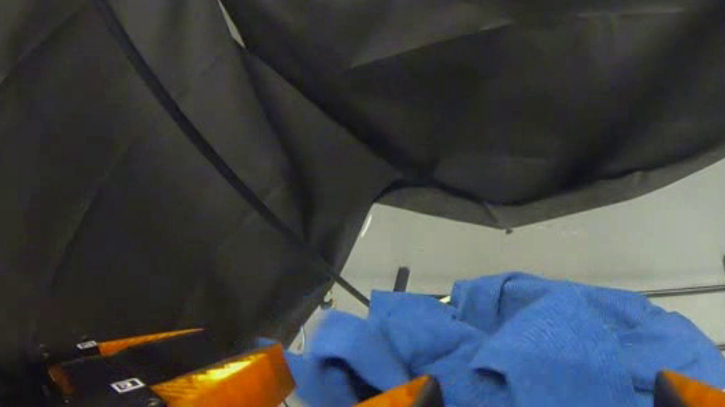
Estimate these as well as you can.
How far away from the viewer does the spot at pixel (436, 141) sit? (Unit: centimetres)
113 cm

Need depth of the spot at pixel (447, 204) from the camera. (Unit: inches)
52 in

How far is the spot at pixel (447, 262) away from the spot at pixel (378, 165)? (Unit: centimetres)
40 cm

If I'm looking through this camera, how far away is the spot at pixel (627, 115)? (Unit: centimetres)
88 cm

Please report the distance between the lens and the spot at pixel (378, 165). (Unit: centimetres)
133 cm

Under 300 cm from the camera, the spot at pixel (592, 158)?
yes

